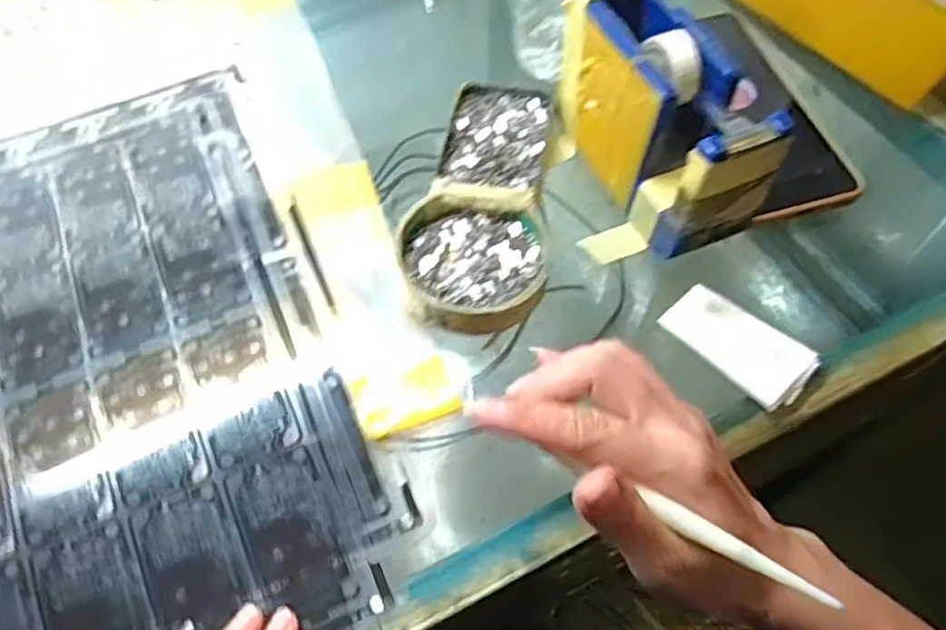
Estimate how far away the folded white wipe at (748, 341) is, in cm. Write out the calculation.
Edge pixels: (683, 296), (803, 391)
Actual span ~ 7.7 cm
Span in pixels = sqrt((803 - 683)**2 + (391 - 296)**2) = 153 px
Focal length ~ 670 px
Distance = focal length * actual span / span in pixels = 670 * 7.7 / 153 = 33.7 cm
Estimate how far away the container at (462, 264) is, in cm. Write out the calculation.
Edge pixels: (399, 265), (546, 265)
Actual span ~ 7.8 cm
Span in pixels = 546 - 399 = 147 px
Distance = focal length * actual span / span in pixels = 670 * 7.8 / 147 = 35.6 cm
